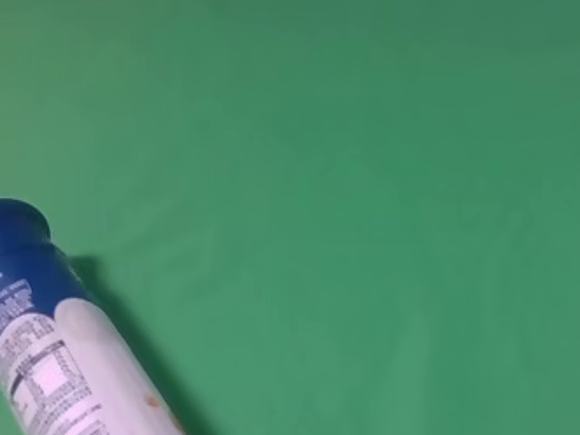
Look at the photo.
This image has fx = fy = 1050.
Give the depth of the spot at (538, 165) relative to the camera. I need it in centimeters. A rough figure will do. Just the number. 50
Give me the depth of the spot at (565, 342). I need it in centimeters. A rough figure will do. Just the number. 43
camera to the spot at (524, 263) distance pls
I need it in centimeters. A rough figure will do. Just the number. 46
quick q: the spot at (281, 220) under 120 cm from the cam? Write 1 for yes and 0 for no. 1
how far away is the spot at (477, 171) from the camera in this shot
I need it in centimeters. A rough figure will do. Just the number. 51
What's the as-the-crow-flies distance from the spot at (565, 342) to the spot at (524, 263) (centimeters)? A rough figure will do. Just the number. 5
